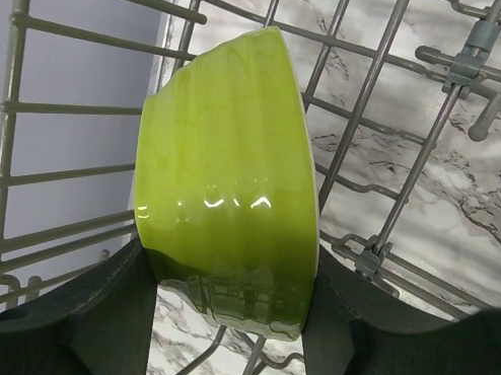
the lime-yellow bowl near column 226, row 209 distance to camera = 4 in
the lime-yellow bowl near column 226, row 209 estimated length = 4 in
